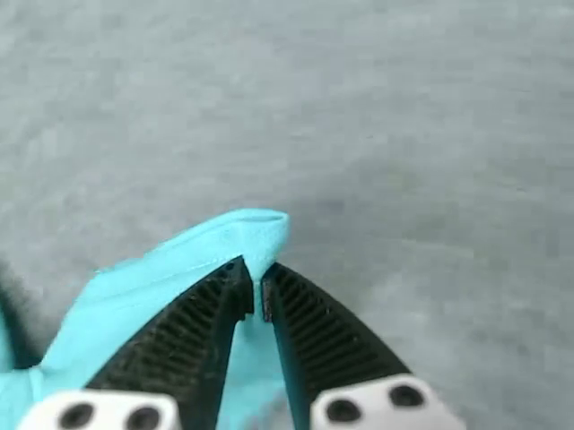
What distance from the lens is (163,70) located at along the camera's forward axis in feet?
0.704

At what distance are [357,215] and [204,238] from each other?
9.0cm

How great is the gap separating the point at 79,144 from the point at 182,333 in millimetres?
162

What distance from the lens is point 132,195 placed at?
21.8cm

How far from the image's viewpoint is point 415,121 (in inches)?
8.19

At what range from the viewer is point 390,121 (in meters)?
0.209

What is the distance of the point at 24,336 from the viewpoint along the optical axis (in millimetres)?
221

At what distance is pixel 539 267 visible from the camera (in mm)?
206

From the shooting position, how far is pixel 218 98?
0.701ft

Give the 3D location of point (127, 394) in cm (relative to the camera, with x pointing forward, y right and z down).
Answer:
(7.7, -2.9, 3.5)

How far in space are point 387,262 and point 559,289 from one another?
0.284 feet

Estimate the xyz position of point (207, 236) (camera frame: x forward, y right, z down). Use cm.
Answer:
(15.2, -2.8, 1.0)

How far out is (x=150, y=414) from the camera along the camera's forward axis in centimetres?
7.3

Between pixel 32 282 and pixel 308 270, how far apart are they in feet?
0.489

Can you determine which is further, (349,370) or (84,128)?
(84,128)

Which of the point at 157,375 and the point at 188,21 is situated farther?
the point at 188,21
